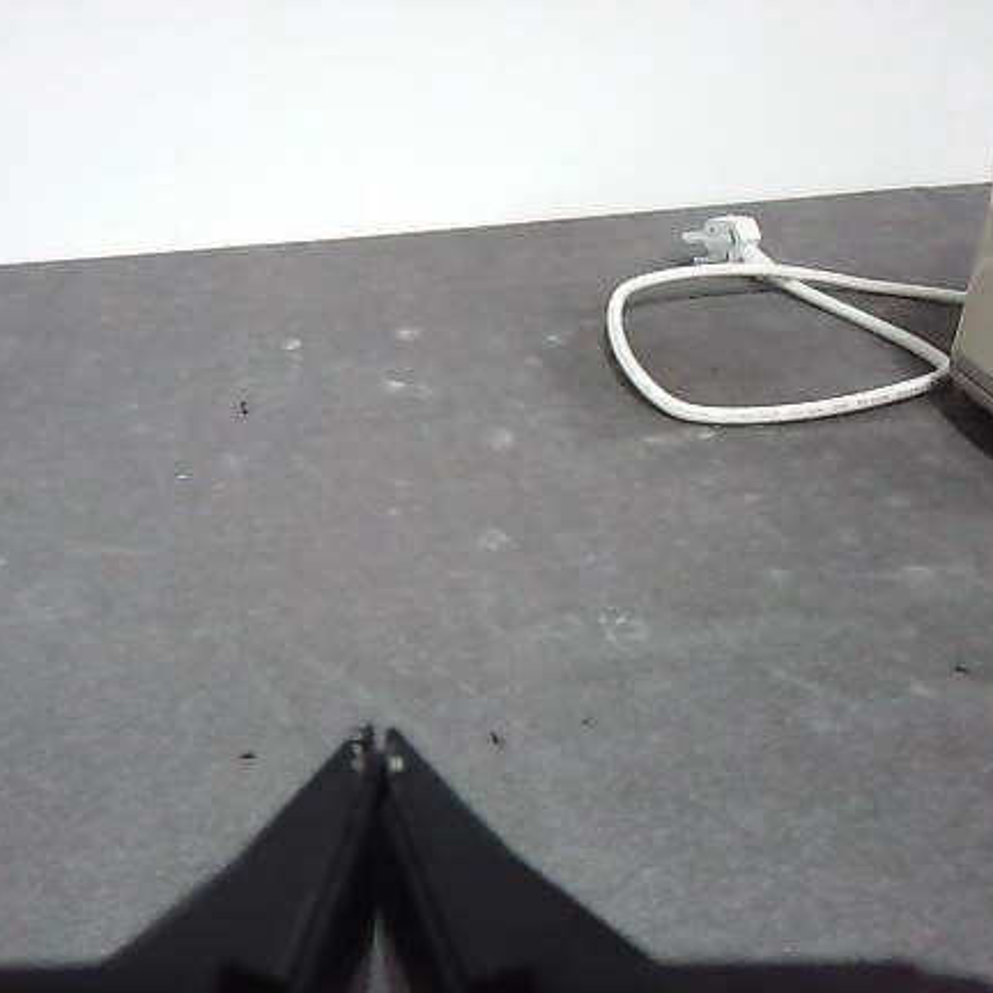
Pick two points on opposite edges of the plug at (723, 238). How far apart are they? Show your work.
True size ≈ 4.2 cm
Edges: (686, 241), (759, 236)
Size in the image = sqrt((759 - 686)^2 + (241 - 236)^2) = 73 px
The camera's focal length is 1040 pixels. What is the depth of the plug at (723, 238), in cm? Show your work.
Depth = focal length * true size / size in the image = 1040 * 4.2 / 73 = 59.8 cm
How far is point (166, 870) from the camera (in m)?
0.275
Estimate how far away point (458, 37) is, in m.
0.698
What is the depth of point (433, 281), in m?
0.658
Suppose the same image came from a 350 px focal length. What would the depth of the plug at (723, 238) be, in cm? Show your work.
Depth = focal length * true size / size in the image = 350 * 4.2 / 73 = 20.1 cm
